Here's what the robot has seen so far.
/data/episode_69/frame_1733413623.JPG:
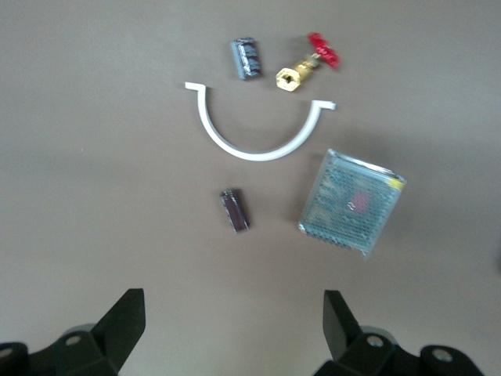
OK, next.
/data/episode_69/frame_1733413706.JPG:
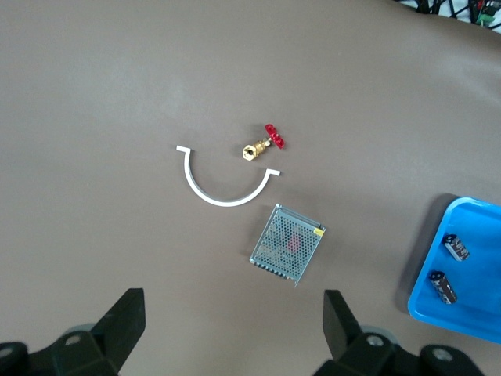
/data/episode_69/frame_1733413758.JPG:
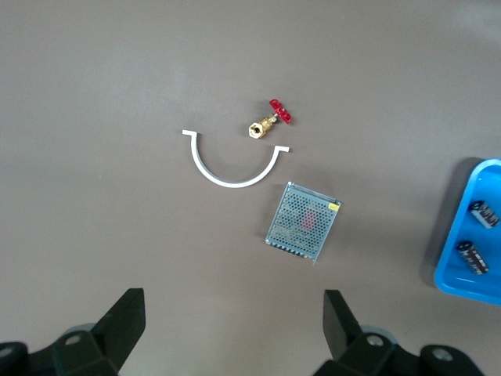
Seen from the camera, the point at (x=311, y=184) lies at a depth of 0.58m.
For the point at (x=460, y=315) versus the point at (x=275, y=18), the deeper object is the point at (x=460, y=315).
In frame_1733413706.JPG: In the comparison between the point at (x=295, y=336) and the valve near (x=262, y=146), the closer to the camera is the valve near (x=262, y=146).
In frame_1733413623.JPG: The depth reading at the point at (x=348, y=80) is 0.41m.
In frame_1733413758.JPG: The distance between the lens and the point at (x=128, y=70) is 0.56m.
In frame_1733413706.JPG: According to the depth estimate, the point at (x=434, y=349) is 0.10m from the camera.
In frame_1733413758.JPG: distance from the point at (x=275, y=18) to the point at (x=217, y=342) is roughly 0.65m
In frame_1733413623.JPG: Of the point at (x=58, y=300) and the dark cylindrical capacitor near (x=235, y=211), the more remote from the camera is the point at (x=58, y=300).
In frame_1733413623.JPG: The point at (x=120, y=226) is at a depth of 0.49m.
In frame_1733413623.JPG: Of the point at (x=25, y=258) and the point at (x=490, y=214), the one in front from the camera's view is the point at (x=490, y=214).
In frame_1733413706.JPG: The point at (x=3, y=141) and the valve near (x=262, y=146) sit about 0.50m from each other.
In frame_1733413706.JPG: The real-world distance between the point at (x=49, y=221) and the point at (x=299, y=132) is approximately 0.53m.
